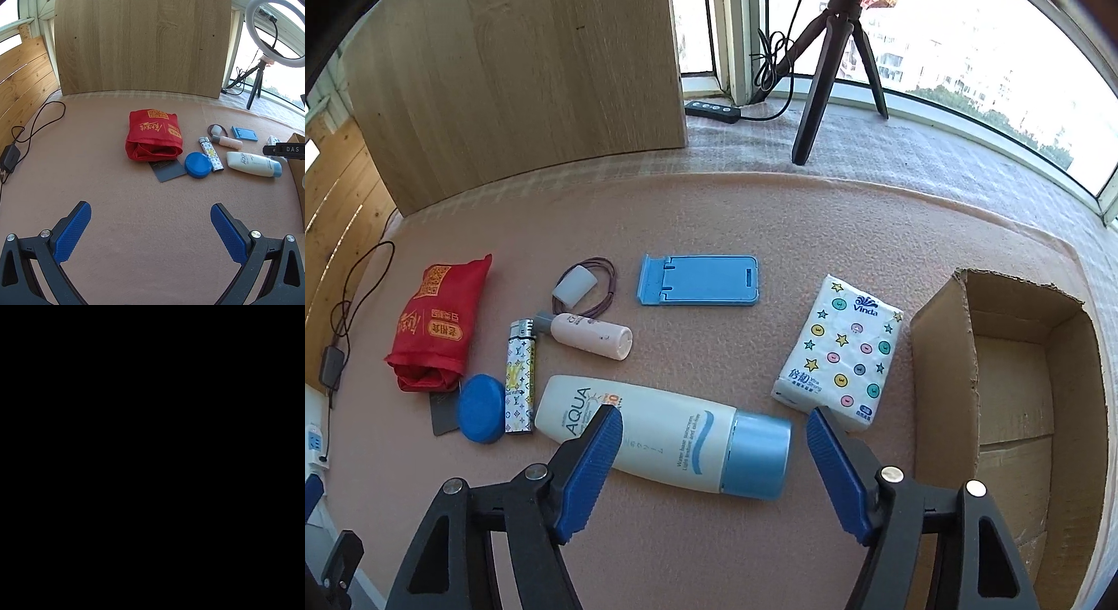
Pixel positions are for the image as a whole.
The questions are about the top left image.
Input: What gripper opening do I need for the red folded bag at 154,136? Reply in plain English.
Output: 9.8 cm wide.
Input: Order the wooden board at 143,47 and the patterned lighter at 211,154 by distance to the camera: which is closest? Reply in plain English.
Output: The closer one is the patterned lighter.
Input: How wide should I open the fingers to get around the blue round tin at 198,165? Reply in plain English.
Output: 5.0 cm wide.
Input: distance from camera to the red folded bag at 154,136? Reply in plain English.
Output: 23.9 cm.
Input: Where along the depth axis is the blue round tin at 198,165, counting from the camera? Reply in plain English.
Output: Roughly 24.1 cm from the viewpoint.
